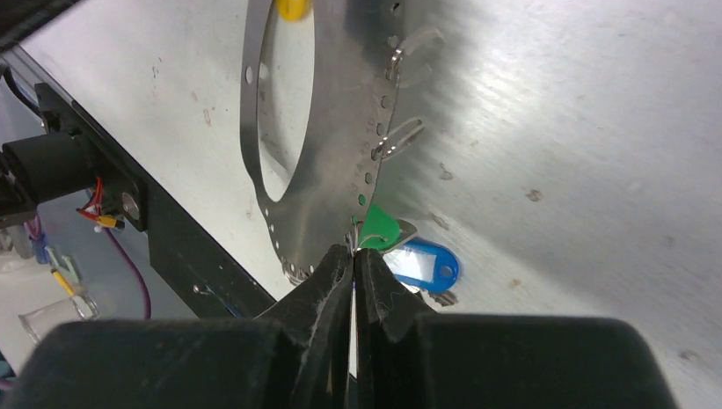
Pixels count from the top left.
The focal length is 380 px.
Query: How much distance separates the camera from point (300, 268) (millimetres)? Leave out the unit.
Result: 245
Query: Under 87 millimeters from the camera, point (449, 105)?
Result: nope
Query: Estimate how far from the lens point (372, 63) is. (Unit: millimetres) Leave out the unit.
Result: 162
